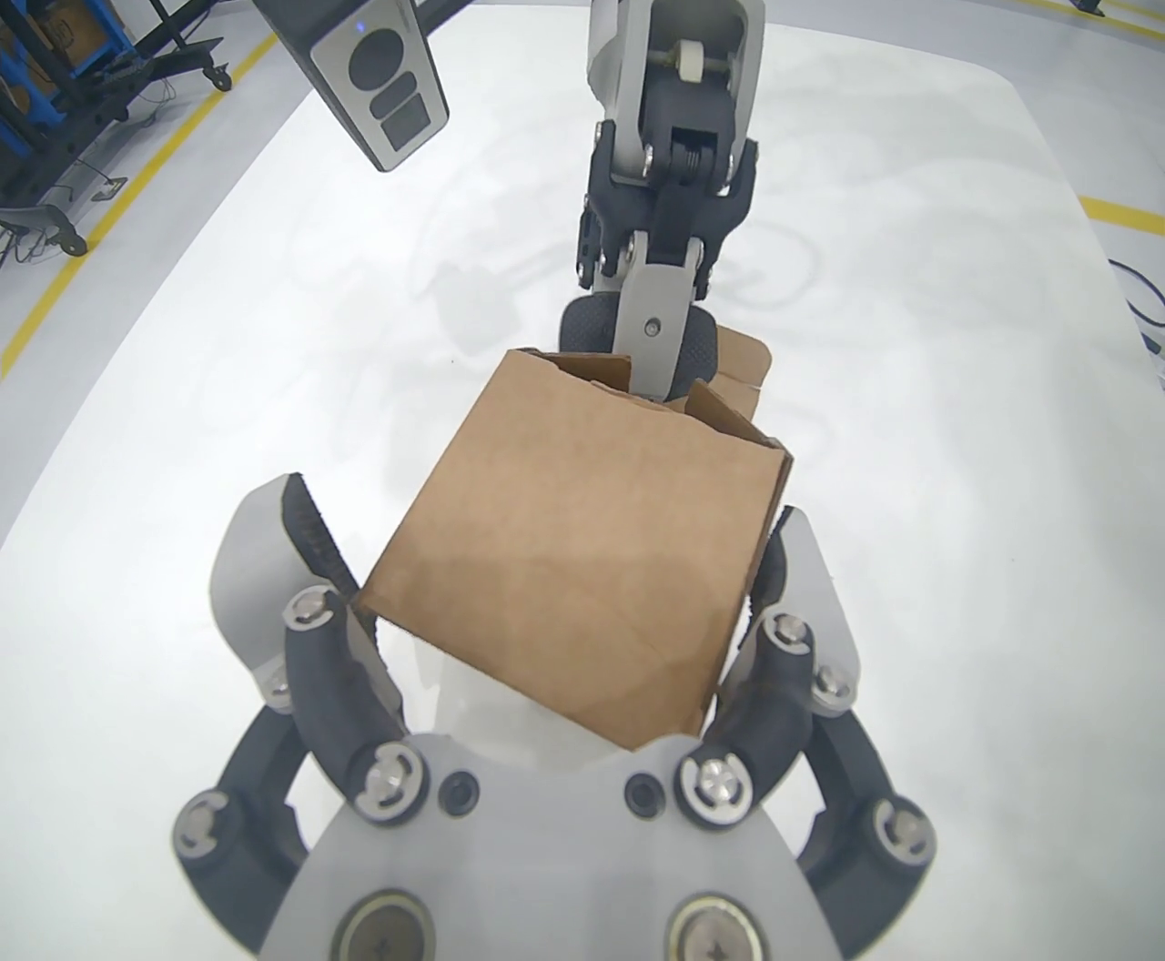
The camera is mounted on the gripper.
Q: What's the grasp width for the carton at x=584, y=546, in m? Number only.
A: 0.080
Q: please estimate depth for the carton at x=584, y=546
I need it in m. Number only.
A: 0.101
